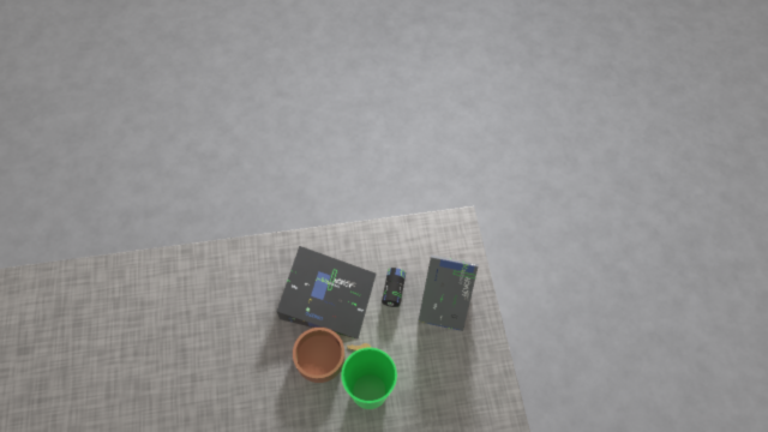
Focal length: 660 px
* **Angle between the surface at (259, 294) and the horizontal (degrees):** 0
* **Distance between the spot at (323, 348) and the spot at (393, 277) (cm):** 17
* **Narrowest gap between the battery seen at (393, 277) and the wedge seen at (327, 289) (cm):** 2
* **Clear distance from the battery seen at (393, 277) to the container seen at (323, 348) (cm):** 10
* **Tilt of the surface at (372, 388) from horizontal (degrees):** 0
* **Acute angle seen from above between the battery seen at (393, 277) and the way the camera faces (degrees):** 9
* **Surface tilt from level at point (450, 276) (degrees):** 54
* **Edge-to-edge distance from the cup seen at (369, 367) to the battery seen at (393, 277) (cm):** 12
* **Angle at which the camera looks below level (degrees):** 62
